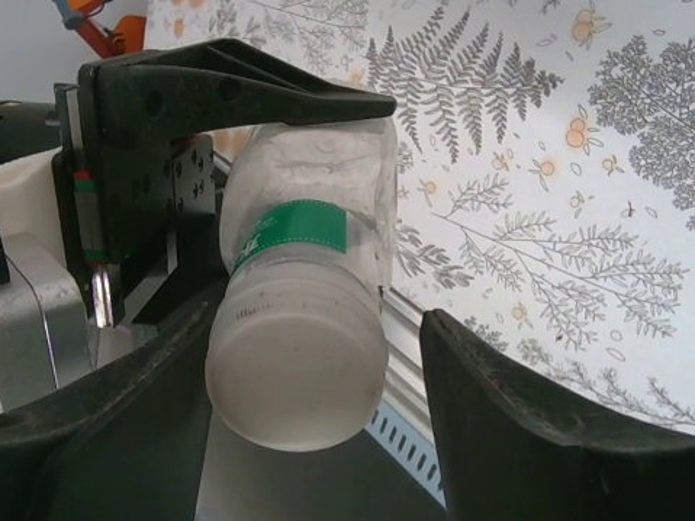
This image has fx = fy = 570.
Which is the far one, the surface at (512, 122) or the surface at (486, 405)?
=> The farther one is the surface at (512, 122).
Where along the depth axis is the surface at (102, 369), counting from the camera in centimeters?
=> 9.6 cm.
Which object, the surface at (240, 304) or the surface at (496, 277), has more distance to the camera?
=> It would be the surface at (496, 277).
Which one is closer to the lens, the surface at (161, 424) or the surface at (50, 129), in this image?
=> Looks like the surface at (161, 424).
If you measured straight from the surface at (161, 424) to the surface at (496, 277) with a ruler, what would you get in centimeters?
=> approx 32.3 cm
